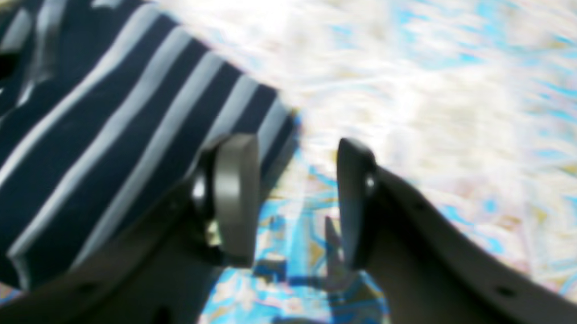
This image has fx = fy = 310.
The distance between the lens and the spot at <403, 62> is 26 centimetres.
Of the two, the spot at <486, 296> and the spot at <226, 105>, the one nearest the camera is the spot at <486, 296>.
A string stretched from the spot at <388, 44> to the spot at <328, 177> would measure 12 centimetres.
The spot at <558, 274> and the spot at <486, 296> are 26 centimetres apart.
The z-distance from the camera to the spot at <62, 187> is 22 centimetres.
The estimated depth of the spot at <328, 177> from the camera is 24 centimetres.
